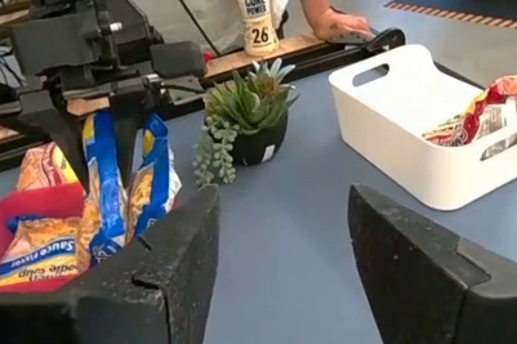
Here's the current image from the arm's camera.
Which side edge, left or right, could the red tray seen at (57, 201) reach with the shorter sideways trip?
left
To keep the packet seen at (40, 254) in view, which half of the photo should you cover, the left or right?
right
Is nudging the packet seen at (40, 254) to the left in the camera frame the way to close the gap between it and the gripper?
no
